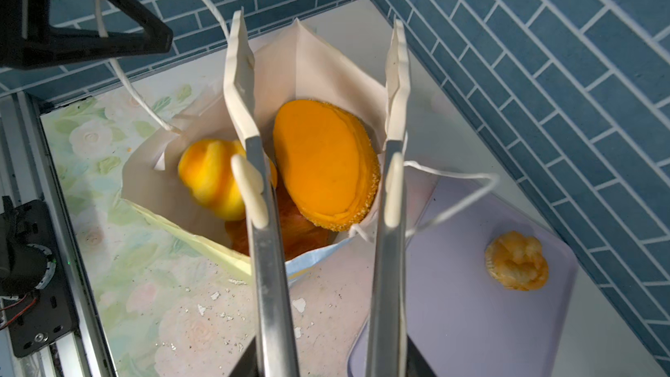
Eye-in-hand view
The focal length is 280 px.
Query: Sorting the image centre and the lavender tray near (479, 334) by x descending, which comes first, the object or the centre?
Result: the object
Query: Which of left or right would make the claim 'the yellow bun isn't on the gripper's ___' the truth, judging by the camera view?
Result: right
